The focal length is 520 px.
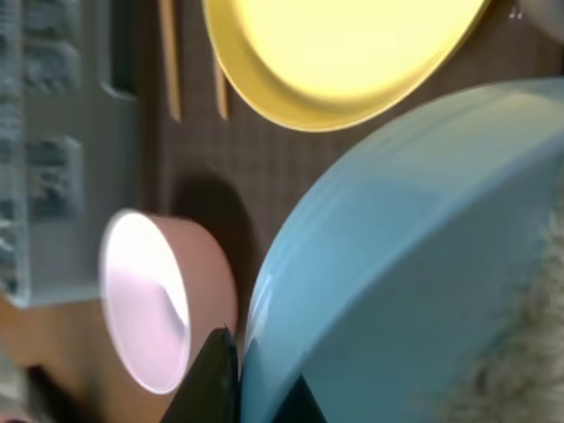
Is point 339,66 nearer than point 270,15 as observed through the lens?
Yes

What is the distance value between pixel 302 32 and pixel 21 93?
0.213 m

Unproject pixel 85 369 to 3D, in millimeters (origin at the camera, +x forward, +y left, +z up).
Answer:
(567, 218, -175)

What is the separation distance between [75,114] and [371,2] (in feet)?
0.798

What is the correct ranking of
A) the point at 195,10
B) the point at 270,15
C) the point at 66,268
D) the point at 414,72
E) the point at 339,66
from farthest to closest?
the point at 66,268 > the point at 195,10 > the point at 270,15 > the point at 339,66 > the point at 414,72

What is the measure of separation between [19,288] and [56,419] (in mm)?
319

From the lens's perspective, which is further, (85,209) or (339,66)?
(85,209)

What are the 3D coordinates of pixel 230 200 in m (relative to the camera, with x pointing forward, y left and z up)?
(0.333, 0.034, 0.007)

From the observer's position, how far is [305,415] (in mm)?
65

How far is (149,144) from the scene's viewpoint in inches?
15.64

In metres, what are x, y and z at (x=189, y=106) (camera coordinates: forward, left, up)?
(0.359, 0.066, 0.074)

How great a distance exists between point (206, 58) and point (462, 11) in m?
0.181

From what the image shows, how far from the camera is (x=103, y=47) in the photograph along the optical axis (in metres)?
0.381

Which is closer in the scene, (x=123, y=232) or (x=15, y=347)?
(x=123, y=232)

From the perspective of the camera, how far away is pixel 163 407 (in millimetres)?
436

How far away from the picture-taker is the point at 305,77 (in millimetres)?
271

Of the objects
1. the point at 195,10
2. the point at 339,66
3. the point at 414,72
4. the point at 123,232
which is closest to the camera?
the point at 414,72

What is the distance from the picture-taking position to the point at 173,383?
1.114 ft

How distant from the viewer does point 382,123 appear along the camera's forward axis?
241 millimetres

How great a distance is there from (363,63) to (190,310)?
6.62 inches

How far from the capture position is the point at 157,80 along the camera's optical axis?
15.10 inches

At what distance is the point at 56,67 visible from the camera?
36.5 centimetres

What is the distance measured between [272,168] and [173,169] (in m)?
0.111
